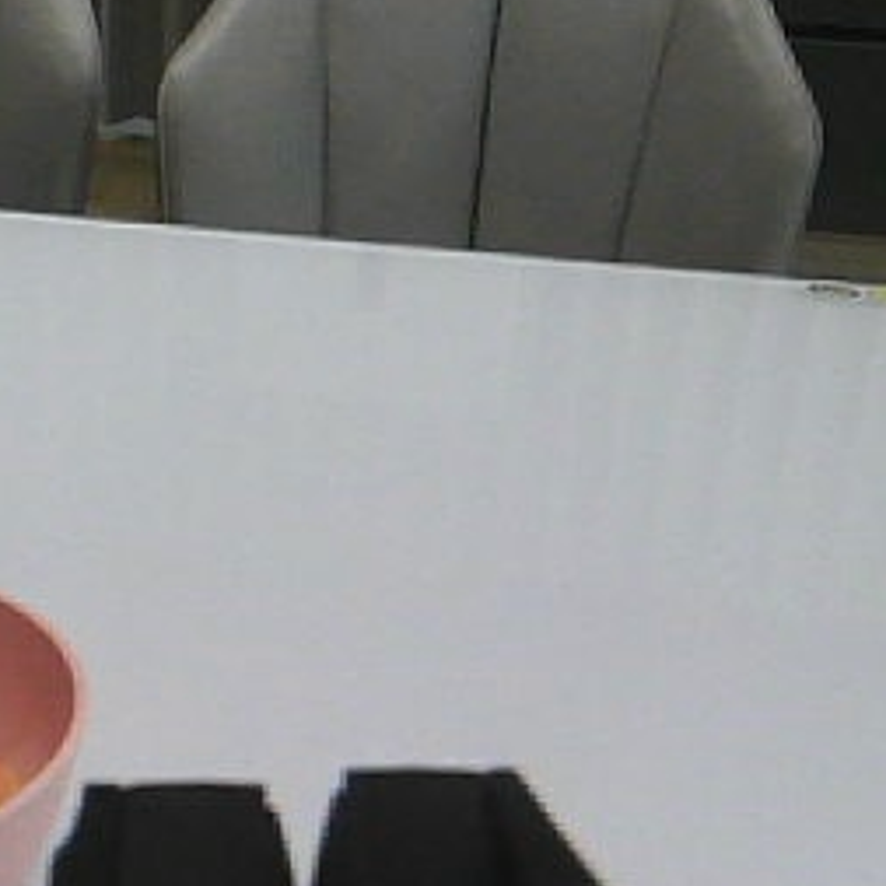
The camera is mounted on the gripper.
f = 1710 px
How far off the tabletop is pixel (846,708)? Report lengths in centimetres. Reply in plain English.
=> It's 0.0 centimeters up.
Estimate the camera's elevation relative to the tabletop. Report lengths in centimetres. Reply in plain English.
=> It's 26.4 centimeters up.
